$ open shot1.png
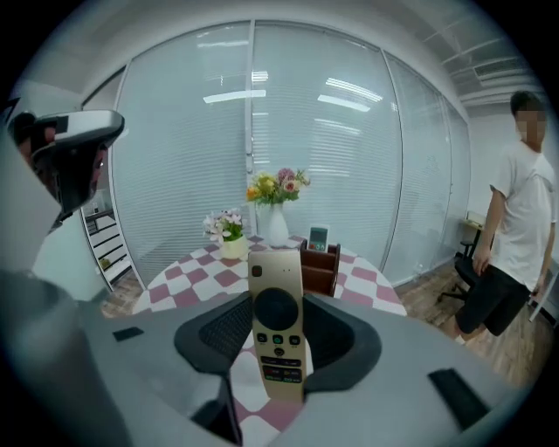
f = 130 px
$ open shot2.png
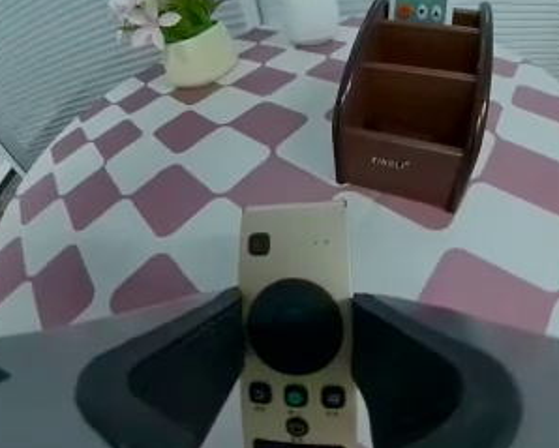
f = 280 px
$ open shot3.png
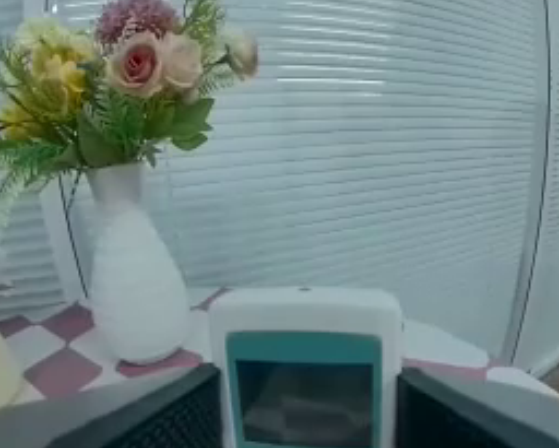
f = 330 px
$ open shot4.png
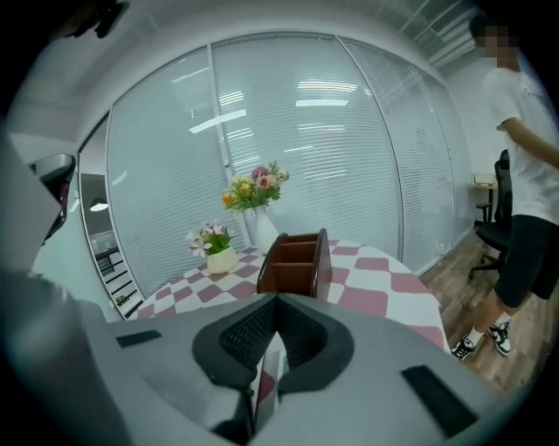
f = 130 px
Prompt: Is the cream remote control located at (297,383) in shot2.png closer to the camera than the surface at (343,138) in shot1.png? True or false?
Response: true

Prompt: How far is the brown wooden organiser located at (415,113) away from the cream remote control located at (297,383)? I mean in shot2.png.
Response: 7.7 inches

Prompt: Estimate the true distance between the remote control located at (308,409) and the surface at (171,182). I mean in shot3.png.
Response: 17.1 inches

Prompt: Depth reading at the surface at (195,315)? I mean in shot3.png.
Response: 16.1 inches

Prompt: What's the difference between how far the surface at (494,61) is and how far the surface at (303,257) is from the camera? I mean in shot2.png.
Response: 7.6 inches

